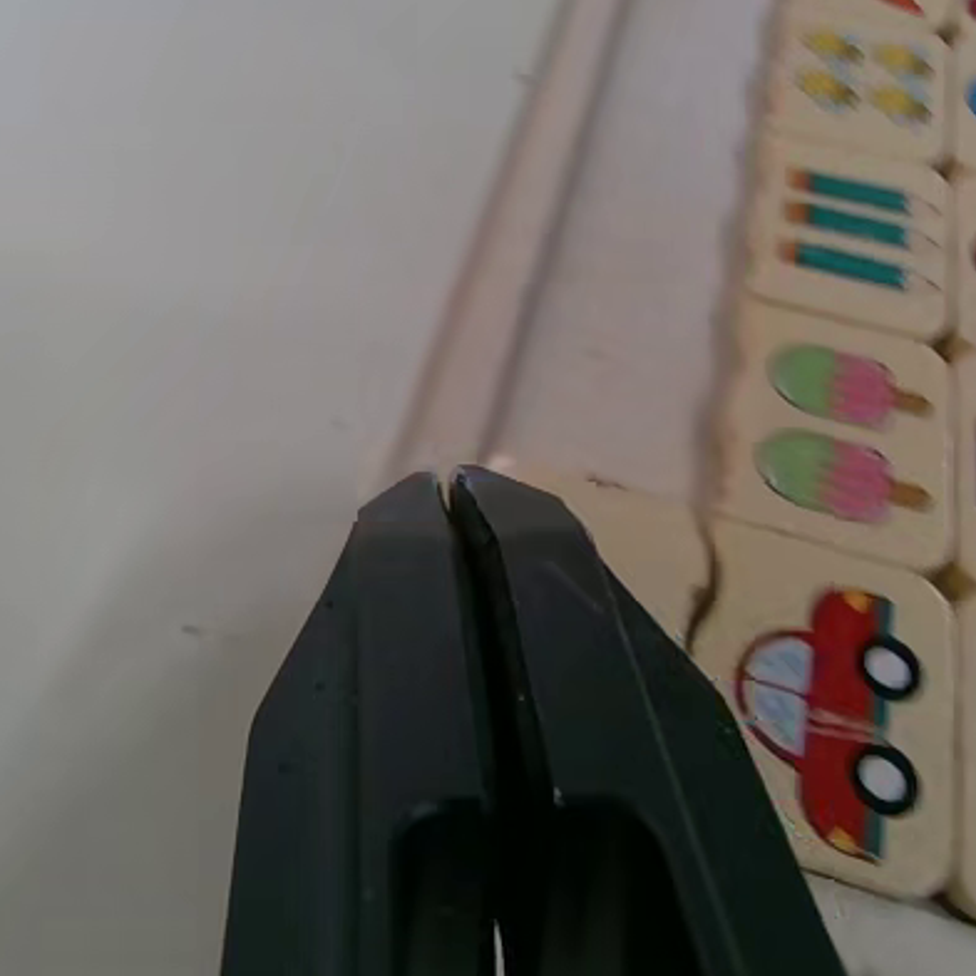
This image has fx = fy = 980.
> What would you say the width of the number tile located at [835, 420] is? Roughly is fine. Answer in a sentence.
For the number tile located at [835, 420], the width is 1 inch.
